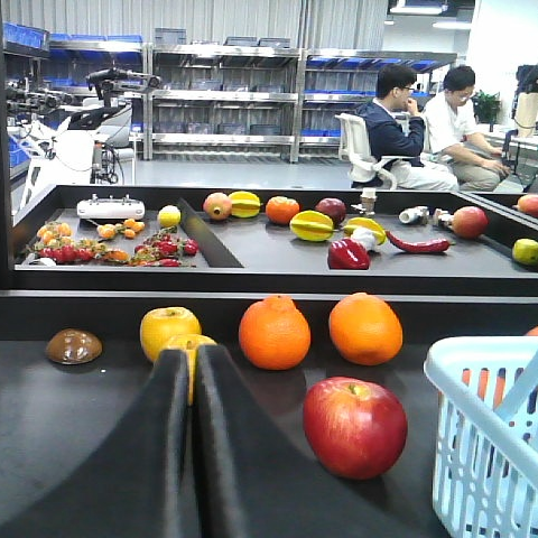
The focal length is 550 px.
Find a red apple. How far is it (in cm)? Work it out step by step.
Pixel: (353, 417)
Opposite edges: (304, 428), (407, 428)
Size in pixels = 407 - 304 = 103 px
Actual size ~ 9.6 cm
Depth = focal length * actual size / size in pixels = 550 * 9.6 / 103 = 51.3 cm
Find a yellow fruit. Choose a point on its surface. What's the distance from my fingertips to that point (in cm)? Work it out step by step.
Where the fingertips would meet: pixel (196, 385), depth ~ 12.0 cm
Yellow fruit: pixel (166, 322), depth ~ 72.7 cm
Forward = object depth - fingertip depth = 72.7 - 12.0 = 60.7 cm
Right of the fingertips ~ -3.8 cm
Down from the fingertips ~ 6.9 cm
Straight-line distance = sqrt(forward**2 + right**2 + down**2) = sqrt(60.7**2 + (-3.8)**2 + 6.9**2) = 61.2 cm
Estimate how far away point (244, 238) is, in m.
1.372
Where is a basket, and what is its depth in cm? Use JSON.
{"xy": [498, 484], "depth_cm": 39.5}
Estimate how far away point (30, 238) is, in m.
1.270
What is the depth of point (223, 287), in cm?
92.0
